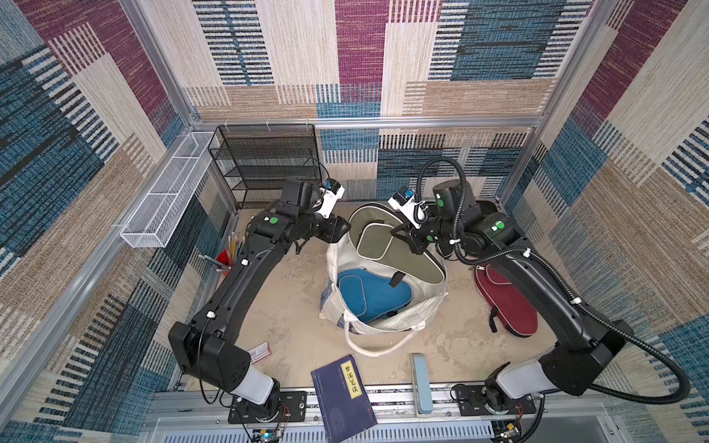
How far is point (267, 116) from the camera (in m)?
0.950
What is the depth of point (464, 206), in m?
0.499
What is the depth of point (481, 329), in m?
0.880
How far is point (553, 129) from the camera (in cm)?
94.1
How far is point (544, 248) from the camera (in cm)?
100.3
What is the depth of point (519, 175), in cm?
113.0
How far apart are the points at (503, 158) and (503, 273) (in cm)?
79.4
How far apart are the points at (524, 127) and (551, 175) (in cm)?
20.1
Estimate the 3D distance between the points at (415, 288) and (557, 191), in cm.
56.8
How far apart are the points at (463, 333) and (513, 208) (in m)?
0.620
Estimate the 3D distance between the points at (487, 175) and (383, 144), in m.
0.473
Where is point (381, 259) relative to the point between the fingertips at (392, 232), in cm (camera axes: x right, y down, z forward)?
-2.2, 7.6, 6.7
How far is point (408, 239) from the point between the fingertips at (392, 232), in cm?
10.7
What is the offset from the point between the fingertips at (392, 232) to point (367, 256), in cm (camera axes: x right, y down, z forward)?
-5.9, 6.8, 6.4
